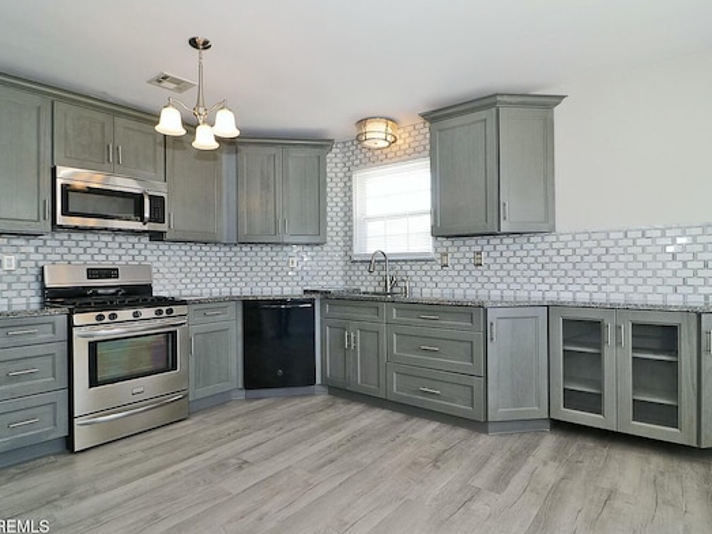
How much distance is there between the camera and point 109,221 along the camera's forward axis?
10.6ft

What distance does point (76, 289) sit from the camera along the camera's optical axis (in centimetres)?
322

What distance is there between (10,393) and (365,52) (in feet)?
9.75

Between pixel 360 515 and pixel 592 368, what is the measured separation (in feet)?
6.24

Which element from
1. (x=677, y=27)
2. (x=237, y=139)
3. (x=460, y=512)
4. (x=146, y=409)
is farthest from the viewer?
(x=237, y=139)

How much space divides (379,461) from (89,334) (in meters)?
2.01

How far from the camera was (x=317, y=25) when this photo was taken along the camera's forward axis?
7.89 ft

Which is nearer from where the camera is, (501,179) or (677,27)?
(677,27)

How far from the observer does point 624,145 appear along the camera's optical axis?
10.1 ft

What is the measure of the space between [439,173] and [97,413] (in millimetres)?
3063

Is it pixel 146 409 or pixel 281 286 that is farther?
pixel 281 286

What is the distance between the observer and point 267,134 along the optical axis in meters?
4.30

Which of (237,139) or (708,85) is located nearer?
(708,85)

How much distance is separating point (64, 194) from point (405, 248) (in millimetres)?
2804

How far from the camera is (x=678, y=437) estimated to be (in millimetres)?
2630

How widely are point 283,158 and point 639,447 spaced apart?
363cm

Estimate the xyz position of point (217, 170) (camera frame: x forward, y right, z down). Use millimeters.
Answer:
(4011, -1299, -899)

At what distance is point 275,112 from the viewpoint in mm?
3721

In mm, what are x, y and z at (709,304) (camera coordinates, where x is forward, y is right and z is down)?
(2724, 2194, 231)

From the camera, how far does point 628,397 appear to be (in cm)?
279

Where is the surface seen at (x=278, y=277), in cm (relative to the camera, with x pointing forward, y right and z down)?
(445, -80, 10)

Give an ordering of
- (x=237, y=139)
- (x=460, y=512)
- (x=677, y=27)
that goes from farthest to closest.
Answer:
(x=237, y=139) → (x=677, y=27) → (x=460, y=512)

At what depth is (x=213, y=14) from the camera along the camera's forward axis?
2.27 metres
